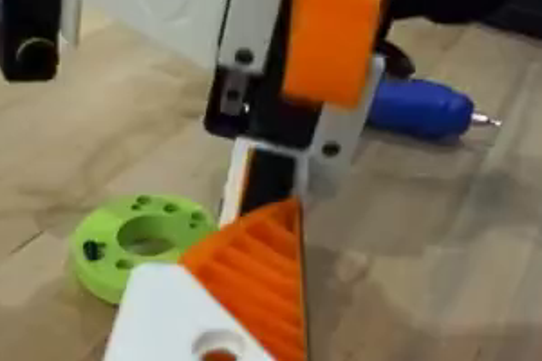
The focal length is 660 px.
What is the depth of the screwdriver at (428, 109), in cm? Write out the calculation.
Actual span ~ 4.7 cm
Endpoints: (423, 137), (435, 82)
Apparent span = sqrt((435 - 423)**2 + (137 - 82)**2) = 56 px
Distance from the camera = focal length * actual span / apparent span = 660 * 4.7 / 56 = 55.4 cm
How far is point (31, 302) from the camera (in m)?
0.375
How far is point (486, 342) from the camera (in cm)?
38.5
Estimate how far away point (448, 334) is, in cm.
38.8
